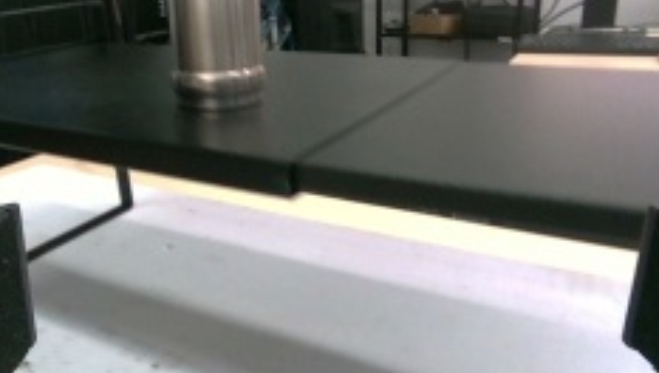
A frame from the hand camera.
[INFO] the surface at (80, 306) depth (from camera): 387 mm
[INFO] Euclidean distance the surface at (38, 35) to the surface at (518, 114): 1985 mm
[INFO] distance from camera to the surface at (295, 26): 2513 mm
